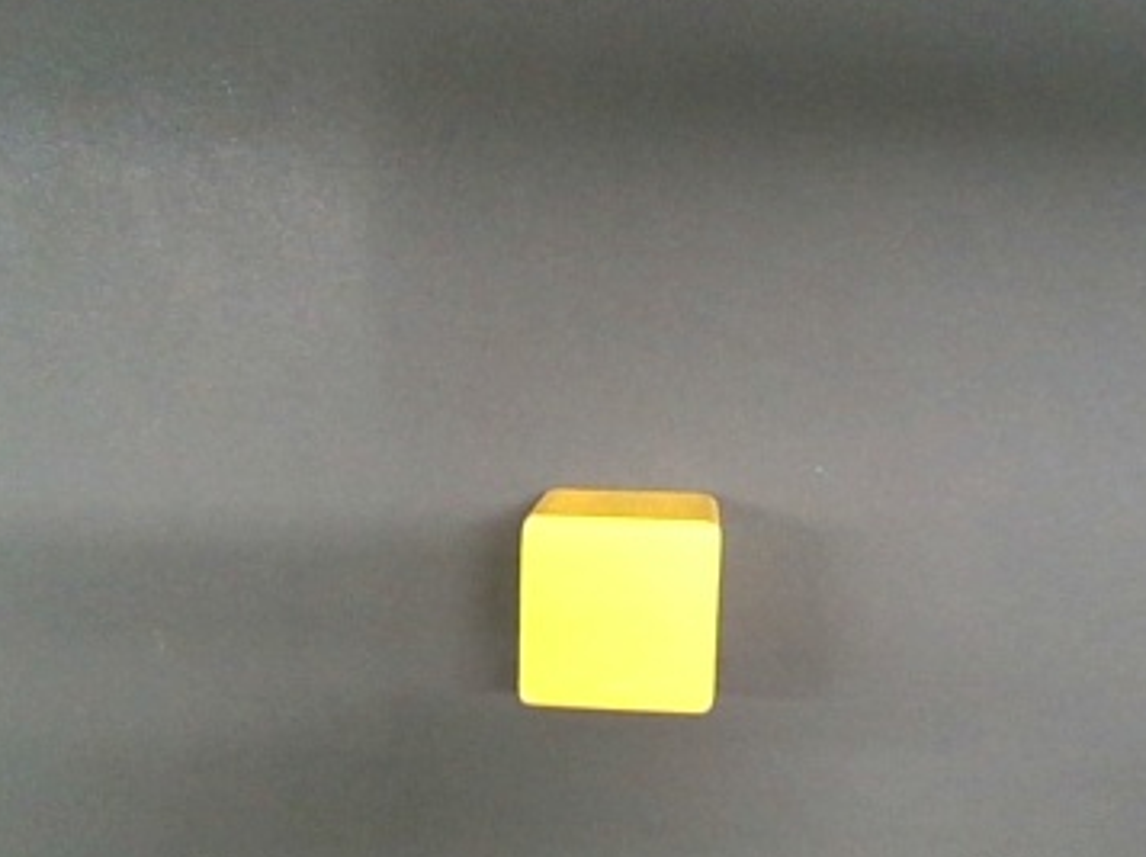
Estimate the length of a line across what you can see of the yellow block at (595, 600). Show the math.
True size ≈ 5.0 cm
Edge pixels: (520, 598), (719, 604)
Apparent size = sqrt((719 - 520)^2 + (604 - 598)^2) = 199 px
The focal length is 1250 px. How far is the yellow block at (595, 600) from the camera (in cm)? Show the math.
Depth = focal length * true size / apparent size = 1250 * 5.0 / 199 = 31.4 cm
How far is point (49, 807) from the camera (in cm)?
37.6
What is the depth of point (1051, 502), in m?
0.357
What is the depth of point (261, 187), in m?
0.352
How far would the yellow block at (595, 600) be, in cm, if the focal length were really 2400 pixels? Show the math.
Depth = focal length * true size / apparent size = 2400 * 5.0 / 199 = 60.3 cm
